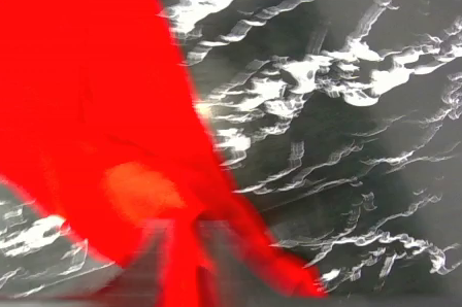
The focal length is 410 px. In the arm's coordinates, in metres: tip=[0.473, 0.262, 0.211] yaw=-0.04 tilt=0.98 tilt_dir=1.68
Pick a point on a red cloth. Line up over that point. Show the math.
Red cloth: at (65, 94)
Going straight down, the gripper lands at: (244, 219)
Gap right in the image ≈ -0.174 m
Gap up in the image ≈ 0.124 m
Image right, in the arm's axes = (cos(yaw), sin(yaw)) = (cos(-0.04), sin(-0.04)) = (0.999, -0.040)
Image up, in the arm's axes = (-sin(yaw), cos(yaw)) = (0.040, 0.999)
Move = gap right × image right + gap up × image up = -0.174 × (0.999, -0.040) + 0.124 × (0.040, 0.999) = (-0.169, 0.131) m
New position = tip + move = (0.473, 0.262) + (-0.169, 0.131) = (0.304, 0.393) m
Distance to move = √((-0.169)² + 0.131²) = 0.214 m
Lined up to begin with (within 0.02 m)? 0.214 ≥ 0.02, so no
